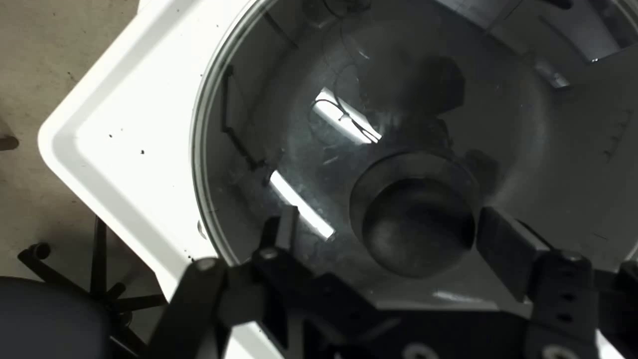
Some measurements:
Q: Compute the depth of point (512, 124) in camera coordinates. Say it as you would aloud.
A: twenty-nine centimetres
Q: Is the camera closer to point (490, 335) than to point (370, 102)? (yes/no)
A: yes
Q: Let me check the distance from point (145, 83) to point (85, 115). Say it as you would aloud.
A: seven centimetres
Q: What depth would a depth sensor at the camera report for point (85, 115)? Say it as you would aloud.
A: thirty-five centimetres
